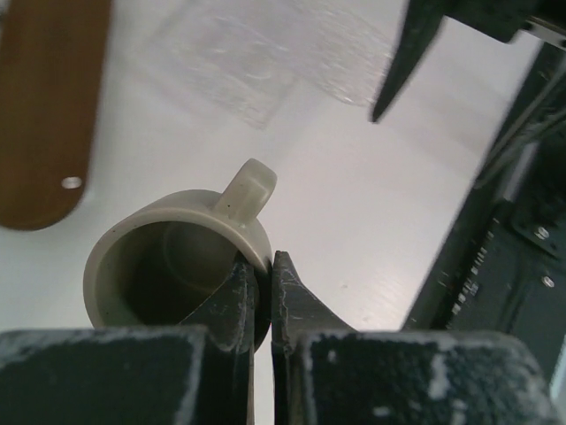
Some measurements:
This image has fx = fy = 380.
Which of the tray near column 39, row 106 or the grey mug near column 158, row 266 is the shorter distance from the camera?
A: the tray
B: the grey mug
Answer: B
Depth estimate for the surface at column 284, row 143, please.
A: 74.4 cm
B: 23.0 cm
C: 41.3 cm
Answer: C
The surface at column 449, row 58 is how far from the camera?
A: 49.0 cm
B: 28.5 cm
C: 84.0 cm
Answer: A
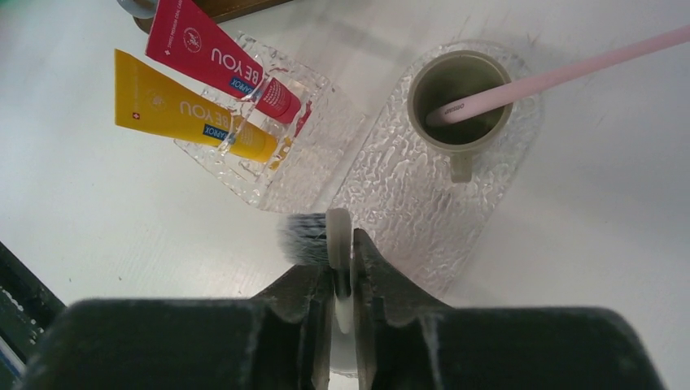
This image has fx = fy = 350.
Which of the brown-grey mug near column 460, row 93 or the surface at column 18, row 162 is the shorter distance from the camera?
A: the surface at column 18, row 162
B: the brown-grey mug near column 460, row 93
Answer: B
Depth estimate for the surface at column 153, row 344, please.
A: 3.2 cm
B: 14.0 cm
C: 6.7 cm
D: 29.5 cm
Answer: A
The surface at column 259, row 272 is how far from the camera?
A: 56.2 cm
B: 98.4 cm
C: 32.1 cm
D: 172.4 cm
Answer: C
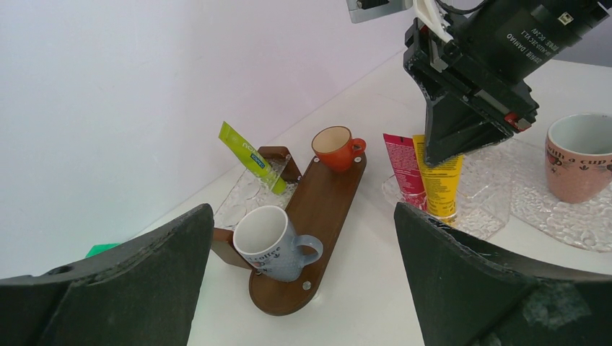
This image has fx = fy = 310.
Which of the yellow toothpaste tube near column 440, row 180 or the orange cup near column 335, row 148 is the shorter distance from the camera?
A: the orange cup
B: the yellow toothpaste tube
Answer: B
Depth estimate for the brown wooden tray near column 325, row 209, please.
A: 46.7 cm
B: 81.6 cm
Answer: A
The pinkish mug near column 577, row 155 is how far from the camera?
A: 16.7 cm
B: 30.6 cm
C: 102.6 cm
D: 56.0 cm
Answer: B
